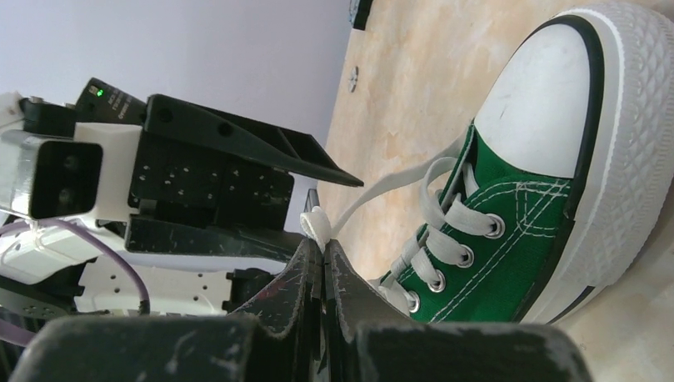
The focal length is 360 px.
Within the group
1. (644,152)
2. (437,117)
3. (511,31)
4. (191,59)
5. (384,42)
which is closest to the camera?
(644,152)

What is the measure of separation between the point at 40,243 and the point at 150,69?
402 mm

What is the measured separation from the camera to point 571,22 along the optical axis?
12.3 centimetres

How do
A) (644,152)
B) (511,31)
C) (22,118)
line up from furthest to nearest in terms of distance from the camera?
(511,31), (22,118), (644,152)

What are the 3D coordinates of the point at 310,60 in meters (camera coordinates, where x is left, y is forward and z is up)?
(0.051, 0.682, 0.246)

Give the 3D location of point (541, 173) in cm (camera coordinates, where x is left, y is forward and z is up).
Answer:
(-7.0, 12.2, 0.6)

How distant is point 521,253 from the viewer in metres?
0.131

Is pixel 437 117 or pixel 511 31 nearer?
pixel 511 31

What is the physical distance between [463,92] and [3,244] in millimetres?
487

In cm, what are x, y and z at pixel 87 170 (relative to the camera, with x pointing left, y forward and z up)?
(13.5, 19.2, 1.1)

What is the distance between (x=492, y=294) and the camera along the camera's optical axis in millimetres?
142

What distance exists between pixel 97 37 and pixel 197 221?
587mm

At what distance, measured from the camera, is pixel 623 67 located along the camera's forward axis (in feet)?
0.347

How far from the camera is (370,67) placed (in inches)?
18.97

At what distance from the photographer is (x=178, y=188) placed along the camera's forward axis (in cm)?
21.1

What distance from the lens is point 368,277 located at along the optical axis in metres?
0.393

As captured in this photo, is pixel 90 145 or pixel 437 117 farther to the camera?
pixel 437 117

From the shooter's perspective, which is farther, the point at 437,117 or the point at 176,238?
the point at 437,117

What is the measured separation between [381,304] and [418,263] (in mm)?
84

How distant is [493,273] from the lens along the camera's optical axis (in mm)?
139

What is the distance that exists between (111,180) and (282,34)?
20.90 inches

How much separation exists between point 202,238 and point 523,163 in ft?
0.552

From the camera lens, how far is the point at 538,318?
0.142 metres
